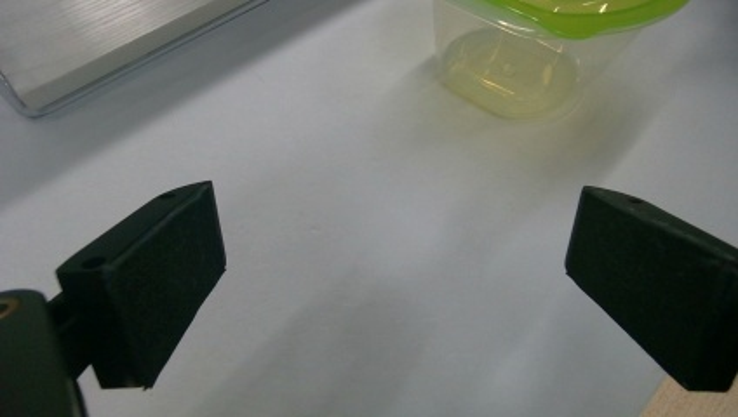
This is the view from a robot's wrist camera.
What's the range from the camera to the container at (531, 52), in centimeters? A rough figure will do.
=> Approx. 21 cm
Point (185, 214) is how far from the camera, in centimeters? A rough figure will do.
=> Approx. 8 cm
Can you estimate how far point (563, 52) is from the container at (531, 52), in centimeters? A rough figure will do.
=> Approx. 2 cm
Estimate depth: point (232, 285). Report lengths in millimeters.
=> Approx. 142 mm
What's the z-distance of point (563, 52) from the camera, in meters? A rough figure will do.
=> Approx. 0.21 m
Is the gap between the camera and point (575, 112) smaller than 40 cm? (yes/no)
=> Yes
